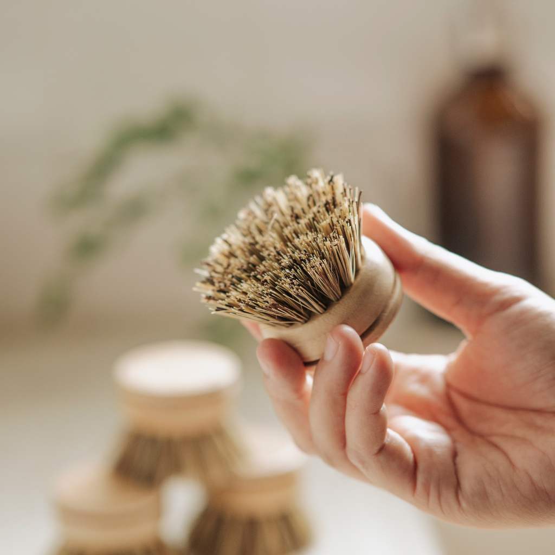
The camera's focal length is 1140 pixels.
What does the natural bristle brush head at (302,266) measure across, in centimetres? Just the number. 6.2
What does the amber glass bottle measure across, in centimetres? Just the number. 6.8
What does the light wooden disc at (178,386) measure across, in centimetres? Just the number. 5.5
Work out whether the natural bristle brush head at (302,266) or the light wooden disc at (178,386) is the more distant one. light wooden disc
